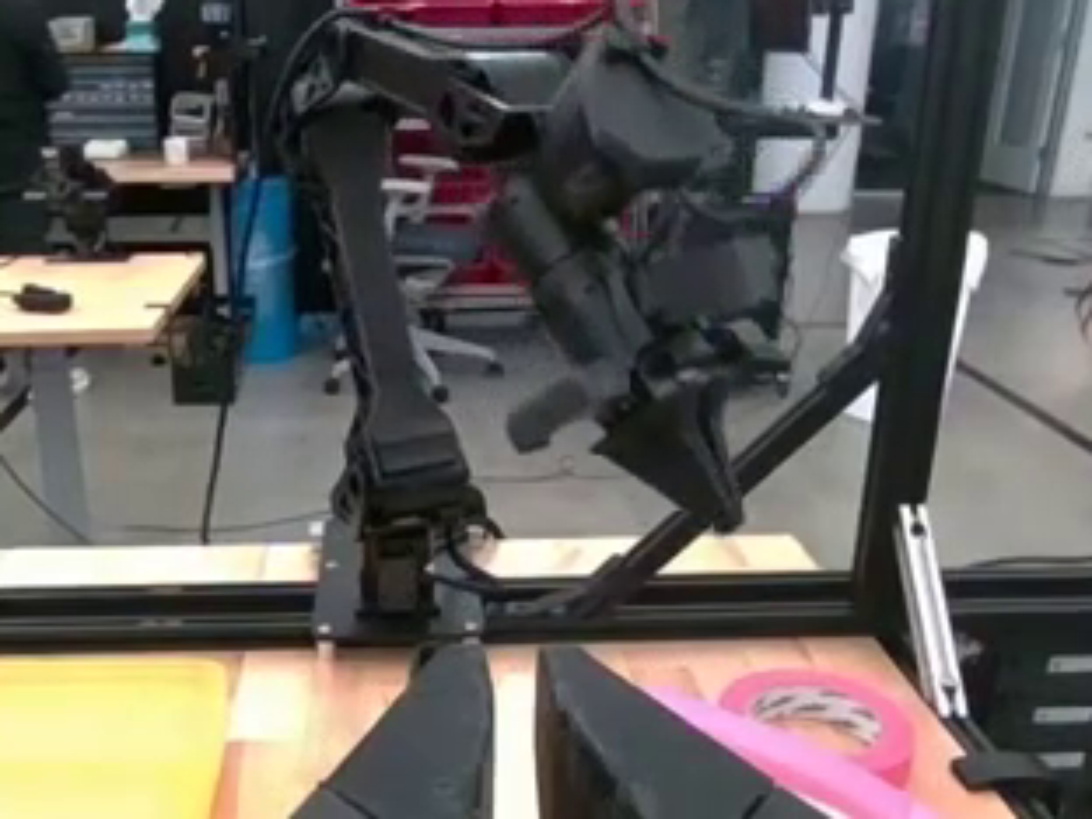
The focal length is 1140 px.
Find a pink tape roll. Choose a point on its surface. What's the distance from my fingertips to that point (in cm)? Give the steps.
Where the fingertips would meet: at (520, 706), depth ~ 11.0 cm
Pink tape roll: at (792, 694), depth ~ 75.5 cm
Ahead = object depth - fingertip depth = 75.5 - 11.0 = 64.5 cm
Right of the fingertips ~ 24.1 cm
Down from the fingertips ~ 10.5 cm
Straight-line distance = sqrt(ahead**2 + right**2 + down**2) = sqrt(64.5**2 + 24.1**2 + 10.5**2) = 69.7 cm
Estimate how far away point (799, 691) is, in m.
0.754
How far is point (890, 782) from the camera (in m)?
0.667
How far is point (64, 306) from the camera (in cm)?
211.8
